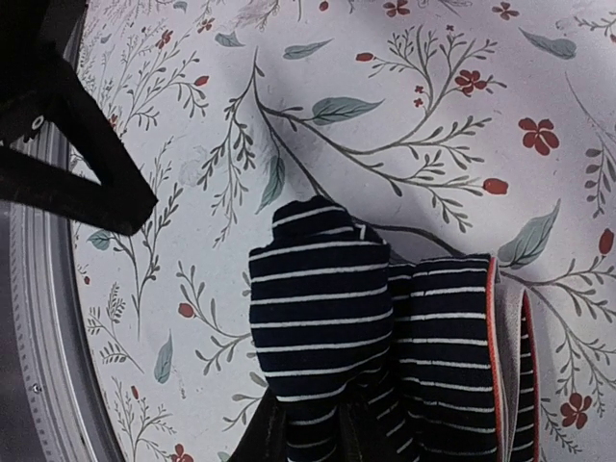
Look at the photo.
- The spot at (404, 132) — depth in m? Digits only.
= 0.123
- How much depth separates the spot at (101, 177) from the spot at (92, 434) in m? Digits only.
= 0.083
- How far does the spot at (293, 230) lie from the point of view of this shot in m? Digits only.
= 0.089
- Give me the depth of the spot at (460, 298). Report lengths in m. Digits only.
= 0.075
